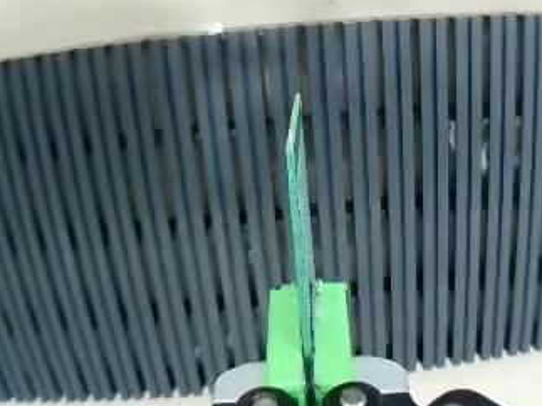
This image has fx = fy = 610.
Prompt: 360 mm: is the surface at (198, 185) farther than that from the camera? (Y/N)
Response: N

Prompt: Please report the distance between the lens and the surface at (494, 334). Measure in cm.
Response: 29.6 cm

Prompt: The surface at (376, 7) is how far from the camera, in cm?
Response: 25.5 cm

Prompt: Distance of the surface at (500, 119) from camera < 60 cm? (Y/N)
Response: Y

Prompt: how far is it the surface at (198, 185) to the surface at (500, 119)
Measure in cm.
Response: 13.5 cm

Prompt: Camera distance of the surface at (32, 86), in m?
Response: 0.244 m

